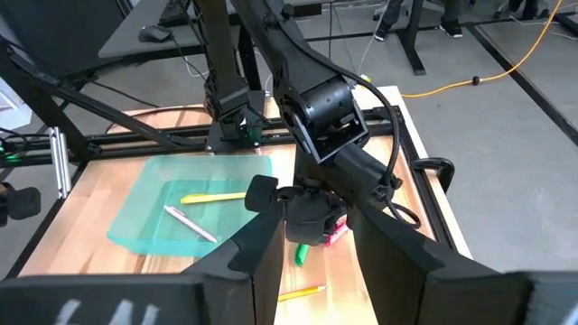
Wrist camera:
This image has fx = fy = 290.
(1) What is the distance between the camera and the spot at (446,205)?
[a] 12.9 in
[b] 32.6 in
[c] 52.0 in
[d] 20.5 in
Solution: d
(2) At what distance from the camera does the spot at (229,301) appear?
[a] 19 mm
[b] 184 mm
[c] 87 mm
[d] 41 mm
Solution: d
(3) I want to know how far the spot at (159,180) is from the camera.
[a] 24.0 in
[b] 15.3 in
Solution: a
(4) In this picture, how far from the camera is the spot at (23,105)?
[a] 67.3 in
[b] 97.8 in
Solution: b
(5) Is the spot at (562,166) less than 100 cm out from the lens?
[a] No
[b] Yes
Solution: a
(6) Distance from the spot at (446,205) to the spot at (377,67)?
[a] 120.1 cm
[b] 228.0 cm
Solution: b
